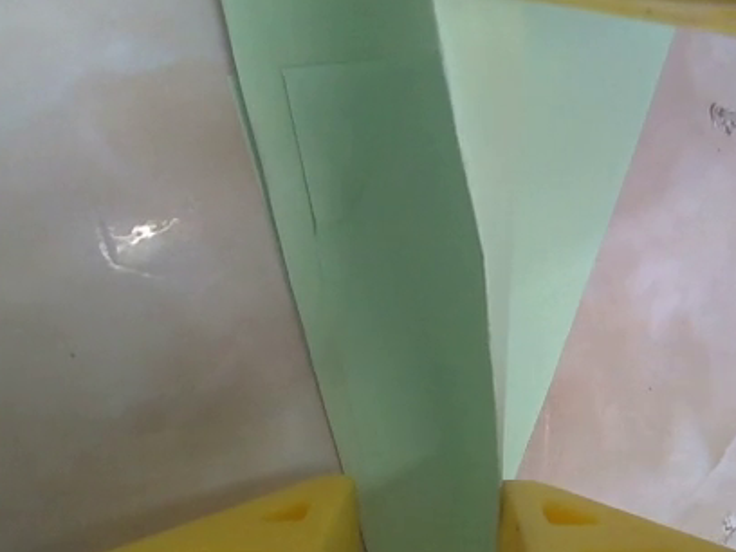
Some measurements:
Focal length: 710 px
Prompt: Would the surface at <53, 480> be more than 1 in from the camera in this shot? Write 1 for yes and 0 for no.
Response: 1

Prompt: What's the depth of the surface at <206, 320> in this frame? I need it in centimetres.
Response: 9.1 cm

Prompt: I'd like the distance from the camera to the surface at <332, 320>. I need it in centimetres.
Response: 9.5 cm

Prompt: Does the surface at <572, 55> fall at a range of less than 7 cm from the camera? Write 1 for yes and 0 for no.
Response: 0

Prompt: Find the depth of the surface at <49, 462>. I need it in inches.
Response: 3.3 in

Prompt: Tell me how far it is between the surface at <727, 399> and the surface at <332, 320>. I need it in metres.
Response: 0.090 m

